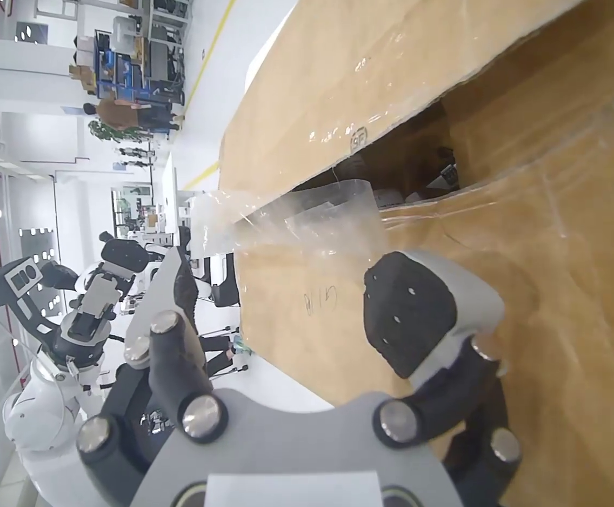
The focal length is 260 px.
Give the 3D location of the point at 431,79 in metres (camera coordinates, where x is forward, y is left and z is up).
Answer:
(0.063, -0.033, 0.046)

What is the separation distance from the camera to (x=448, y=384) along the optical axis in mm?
67

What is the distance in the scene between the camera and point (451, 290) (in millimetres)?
76

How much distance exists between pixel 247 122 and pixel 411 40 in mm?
163

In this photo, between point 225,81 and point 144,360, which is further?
point 225,81

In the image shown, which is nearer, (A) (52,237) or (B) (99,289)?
(B) (99,289)

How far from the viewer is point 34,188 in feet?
15.69

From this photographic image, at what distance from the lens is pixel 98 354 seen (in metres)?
0.32

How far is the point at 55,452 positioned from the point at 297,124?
48.6 centimetres

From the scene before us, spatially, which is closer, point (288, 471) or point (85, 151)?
point (288, 471)

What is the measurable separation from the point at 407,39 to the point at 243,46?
2722mm

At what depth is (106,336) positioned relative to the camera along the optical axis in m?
0.32

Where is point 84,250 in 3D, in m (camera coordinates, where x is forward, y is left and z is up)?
(5.179, 4.630, 0.058)

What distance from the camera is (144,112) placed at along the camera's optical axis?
443.6 cm

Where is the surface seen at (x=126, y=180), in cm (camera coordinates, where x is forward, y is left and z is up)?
(529.8, 385.3, 154.1)

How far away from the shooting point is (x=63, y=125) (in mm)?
4666

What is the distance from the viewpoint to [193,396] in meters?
0.06

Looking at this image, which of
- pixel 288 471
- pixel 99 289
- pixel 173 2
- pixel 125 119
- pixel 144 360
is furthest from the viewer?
pixel 125 119

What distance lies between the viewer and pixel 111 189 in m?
5.23

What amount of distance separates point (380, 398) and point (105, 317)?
0.34 meters

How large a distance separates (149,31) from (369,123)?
17.658ft

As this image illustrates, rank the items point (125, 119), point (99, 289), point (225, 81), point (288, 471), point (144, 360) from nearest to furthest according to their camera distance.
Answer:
1. point (288, 471)
2. point (144, 360)
3. point (99, 289)
4. point (225, 81)
5. point (125, 119)

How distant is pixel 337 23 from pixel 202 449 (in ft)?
0.48
